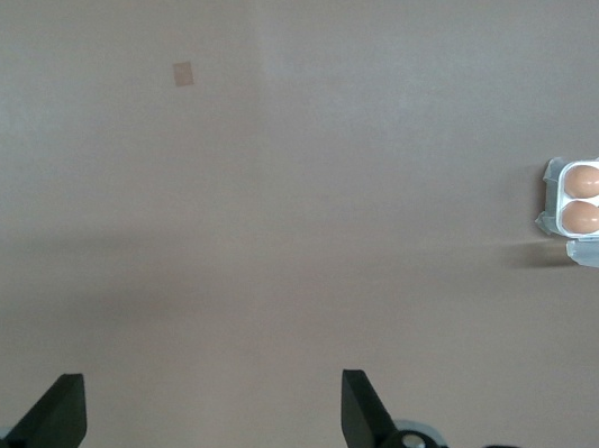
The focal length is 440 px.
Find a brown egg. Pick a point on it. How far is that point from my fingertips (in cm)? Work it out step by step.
Where the fingertips would meet: pixel (215, 380), depth ~ 16.4 cm
Brown egg: pixel (582, 177), depth ~ 53.1 cm
Forward = object depth - fingertip depth = 53.1 - 16.4 = 36.7 cm
Right of the fingertips ~ 42.9 cm
Down from the fingertips ~ -10.9 cm
Total distance = sqrt(forward**2 + right**2 + down**2) = sqrt(36.7**2 + 42.9**2 + (-10.9)**2) = 57.5 cm
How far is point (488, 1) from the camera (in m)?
0.542
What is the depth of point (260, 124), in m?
0.567
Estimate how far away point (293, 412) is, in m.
0.631
